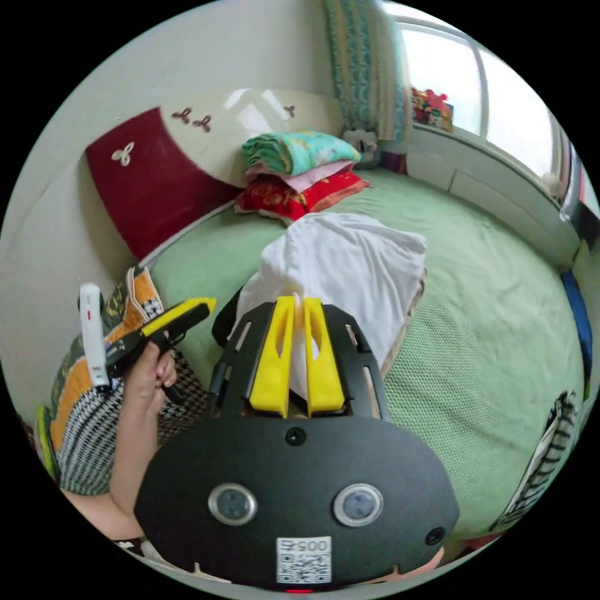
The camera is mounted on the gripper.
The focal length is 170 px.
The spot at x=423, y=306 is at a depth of 33 cm.
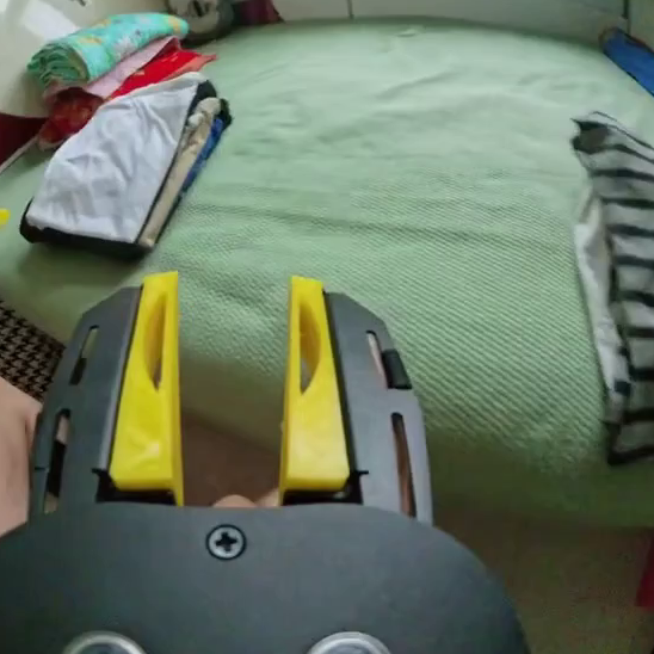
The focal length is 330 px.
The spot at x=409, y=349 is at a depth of 32 cm.
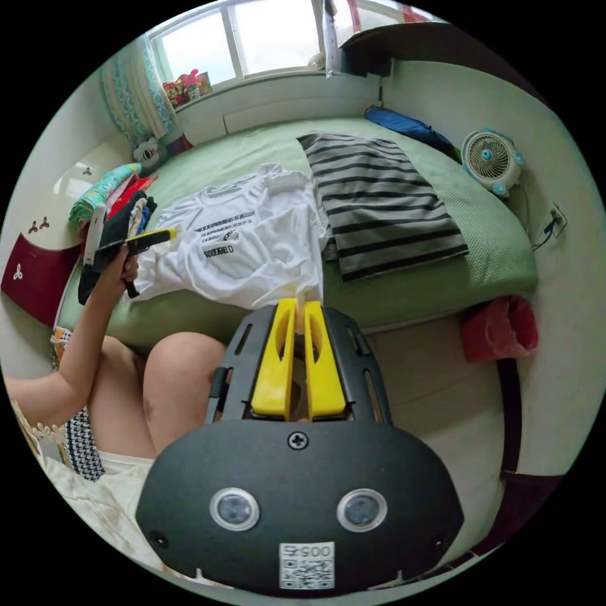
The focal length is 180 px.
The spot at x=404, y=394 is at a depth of 59 cm.
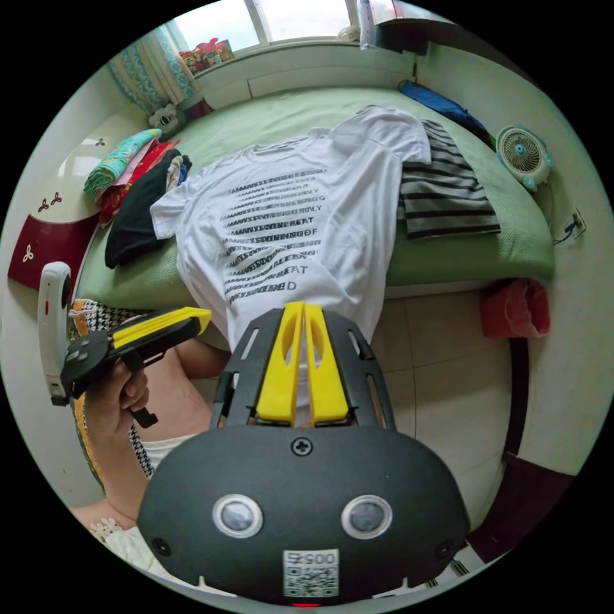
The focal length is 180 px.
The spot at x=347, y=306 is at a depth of 27 cm.
